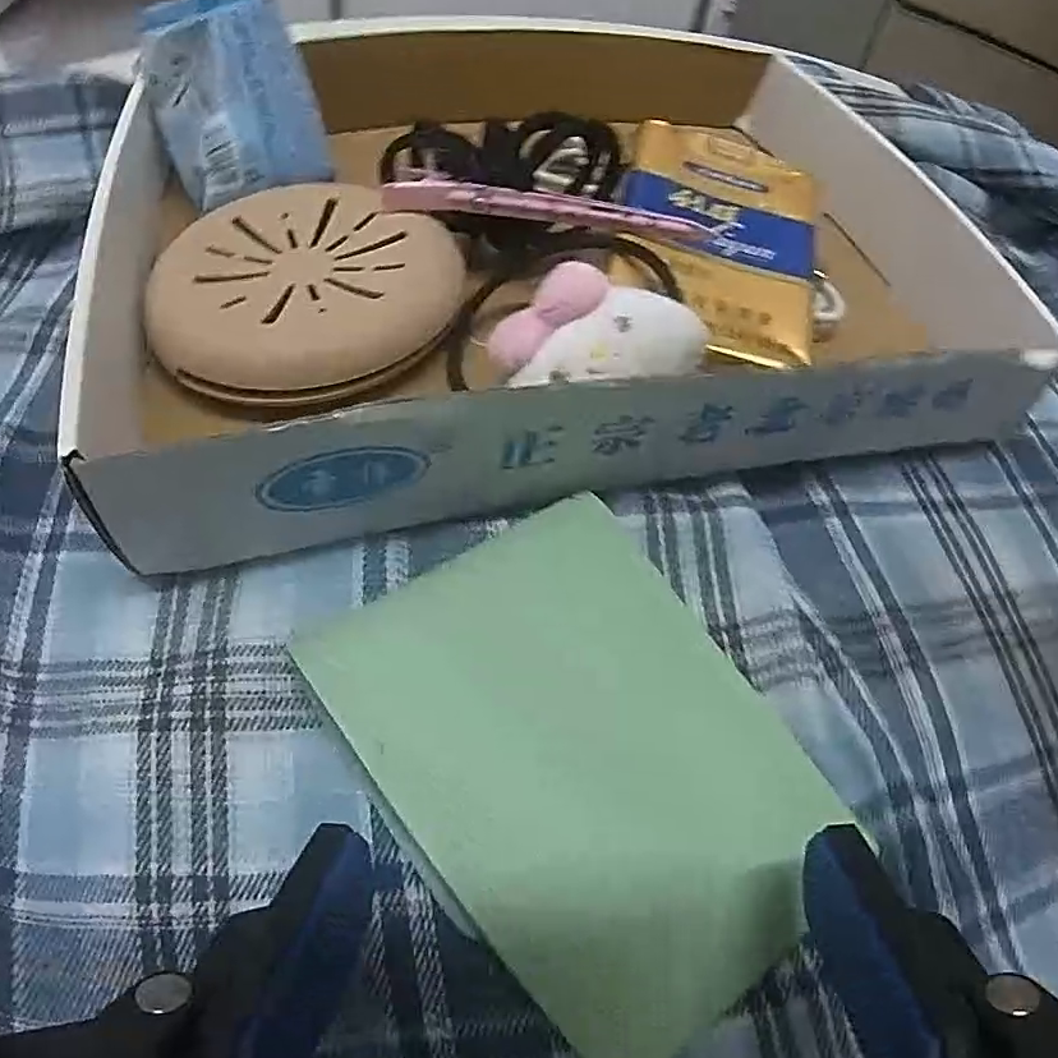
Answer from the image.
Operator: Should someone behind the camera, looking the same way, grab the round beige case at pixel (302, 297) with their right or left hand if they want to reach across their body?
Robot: right
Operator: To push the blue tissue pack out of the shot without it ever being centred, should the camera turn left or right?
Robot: right
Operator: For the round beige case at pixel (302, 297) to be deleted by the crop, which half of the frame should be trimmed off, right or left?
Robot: left
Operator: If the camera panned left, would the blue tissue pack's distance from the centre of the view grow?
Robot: no
